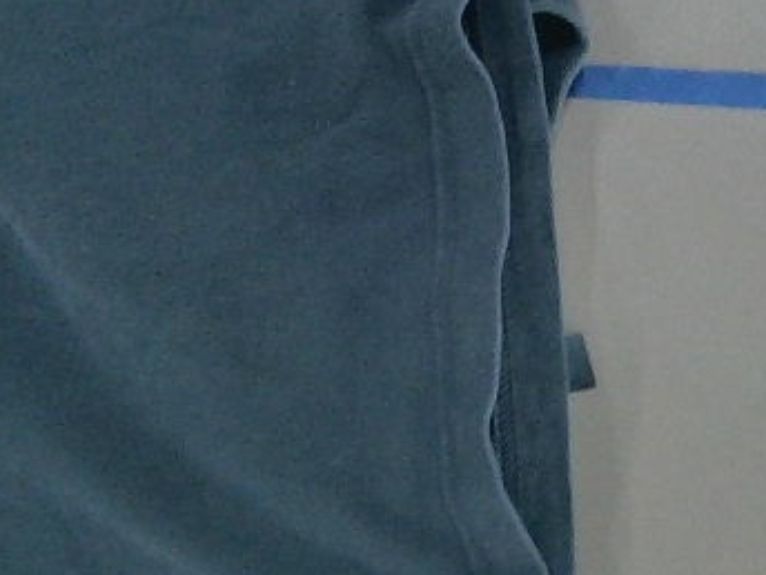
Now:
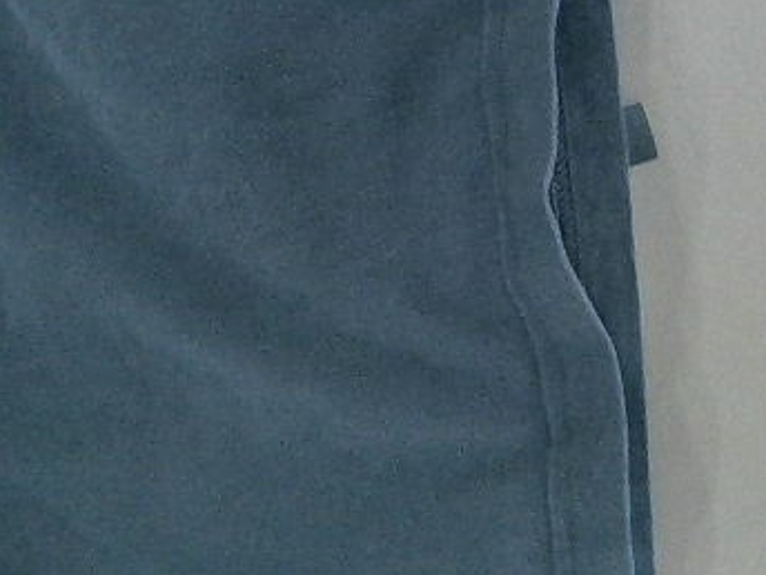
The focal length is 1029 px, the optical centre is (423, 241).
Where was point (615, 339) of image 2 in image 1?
[549, 563]
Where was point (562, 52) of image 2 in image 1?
[508, 284]
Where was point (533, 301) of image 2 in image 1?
[471, 518]
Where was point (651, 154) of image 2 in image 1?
[589, 383]
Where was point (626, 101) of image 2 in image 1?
[568, 331]
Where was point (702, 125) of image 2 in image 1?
[637, 363]
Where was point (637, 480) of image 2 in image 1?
out of view
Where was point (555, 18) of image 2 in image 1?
[503, 252]
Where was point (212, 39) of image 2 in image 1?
[177, 237]
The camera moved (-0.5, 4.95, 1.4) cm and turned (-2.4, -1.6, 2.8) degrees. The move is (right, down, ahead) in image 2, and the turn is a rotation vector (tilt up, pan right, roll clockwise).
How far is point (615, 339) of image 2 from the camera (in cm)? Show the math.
Same point in image 1: (549, 563)
Lens distortion: small
Without the rotation = (549, 563) rotated by (2.4, 1.6, -2.8) degrees = (591, 510)
Disparity in y = 510 - 339 = 171 px
Pixels from centre = 510 - 241 = 269 px
Depth = (focal length × move down - pixels from centre × move ahead) / disparity = (1029 × 4.95 - 269 × 1.4) / 171 = (5093.55 - 376.6) / 171 = 4716.95 / 171 = 27.6 cm
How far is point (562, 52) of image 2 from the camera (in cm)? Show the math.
Same point in image 1: (508, 284)
Lens distortion: small
Without the rotation = (508, 284) rotated by (2.4, 1.6, -2.8) degrees = (538, 236)
Disparity in y = 236 - 52 = 184 px
Pixels from centre = 236 - 241 = -5 px
Depth = (focal length × move down - pixels from centre × move ahead) / disparity = (1029 × 4.95 - (-5) × 1.4) / 184 = (5093.55 - (-7)) / 184 = 5100.55 / 184 = 27.7 cm
